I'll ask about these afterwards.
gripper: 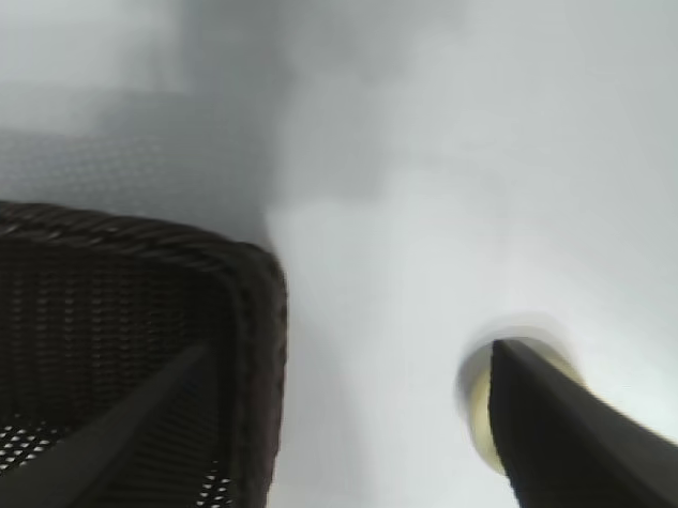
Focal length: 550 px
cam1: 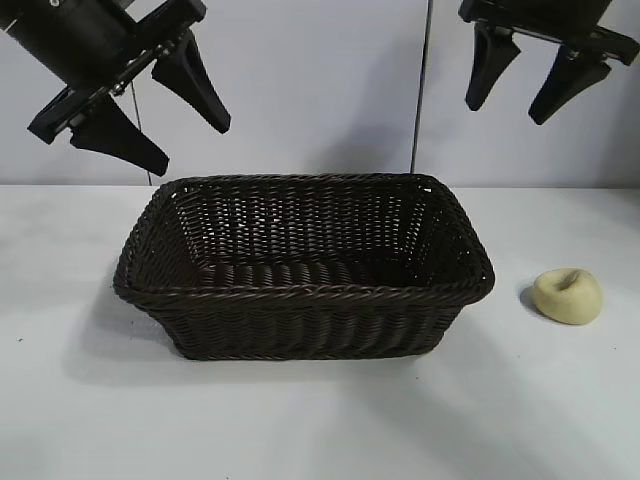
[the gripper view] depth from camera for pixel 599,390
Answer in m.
0.281 m
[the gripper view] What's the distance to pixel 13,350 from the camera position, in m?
0.355 m
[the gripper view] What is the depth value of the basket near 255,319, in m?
0.213 m
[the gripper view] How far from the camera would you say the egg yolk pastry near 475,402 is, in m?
0.295 m
